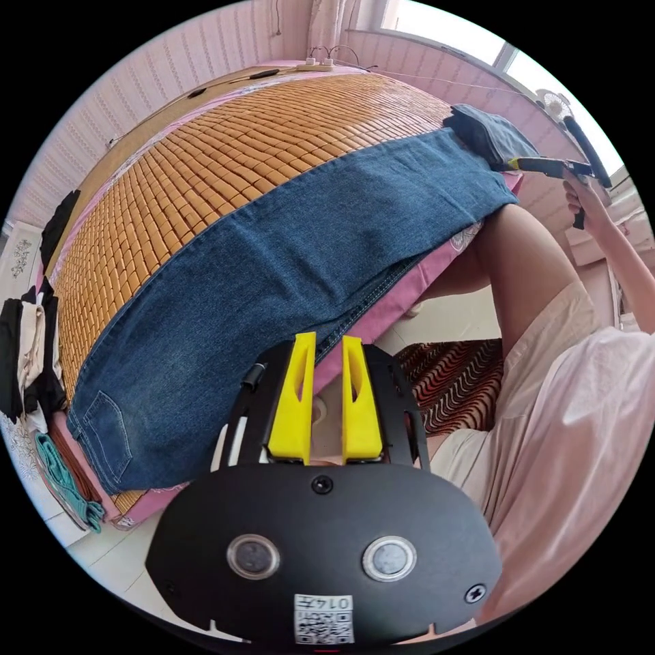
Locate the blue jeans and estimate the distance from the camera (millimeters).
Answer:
[287,253], 222 millimeters

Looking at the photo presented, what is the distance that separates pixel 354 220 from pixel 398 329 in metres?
0.67

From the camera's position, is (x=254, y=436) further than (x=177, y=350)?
No

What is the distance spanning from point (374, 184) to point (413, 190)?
0.226 ft

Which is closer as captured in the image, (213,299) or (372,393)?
(372,393)

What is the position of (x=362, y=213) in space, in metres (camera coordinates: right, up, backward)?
(0.046, 0.170, -0.237)

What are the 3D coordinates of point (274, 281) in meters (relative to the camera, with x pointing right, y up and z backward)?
(-0.065, 0.062, -0.215)

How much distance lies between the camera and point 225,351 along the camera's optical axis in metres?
0.20

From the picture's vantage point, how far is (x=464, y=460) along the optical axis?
0.17m

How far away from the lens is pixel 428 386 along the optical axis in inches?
15.76

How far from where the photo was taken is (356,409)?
2.98 inches

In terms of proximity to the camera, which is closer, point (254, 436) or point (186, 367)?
point (254, 436)

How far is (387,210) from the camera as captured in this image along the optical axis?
0.786 ft

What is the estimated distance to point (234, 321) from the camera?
209 millimetres

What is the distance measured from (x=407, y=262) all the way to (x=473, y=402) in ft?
0.83

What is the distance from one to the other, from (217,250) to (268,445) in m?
0.25

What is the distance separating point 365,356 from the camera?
103 mm

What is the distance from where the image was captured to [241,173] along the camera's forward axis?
25.9 cm

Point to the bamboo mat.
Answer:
(226, 150)
